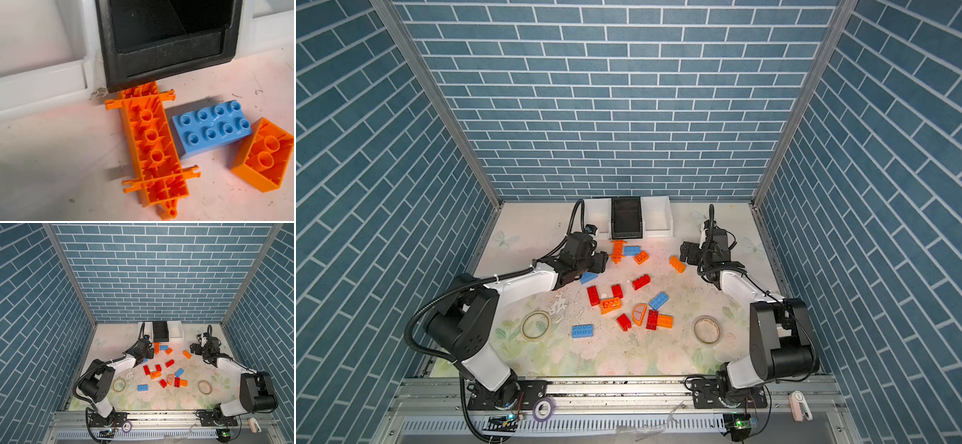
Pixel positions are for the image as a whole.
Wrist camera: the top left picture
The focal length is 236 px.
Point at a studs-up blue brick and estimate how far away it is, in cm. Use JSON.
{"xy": [212, 127], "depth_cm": 19.8}
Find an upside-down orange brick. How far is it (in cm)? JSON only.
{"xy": [263, 153], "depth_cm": 19.1}
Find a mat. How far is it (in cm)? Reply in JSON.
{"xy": [44, 167], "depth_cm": 18.8}
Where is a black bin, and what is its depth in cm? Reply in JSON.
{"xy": [167, 57], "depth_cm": 19.4}
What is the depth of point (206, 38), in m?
0.197
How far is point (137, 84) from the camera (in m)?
0.195
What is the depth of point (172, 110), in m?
0.220
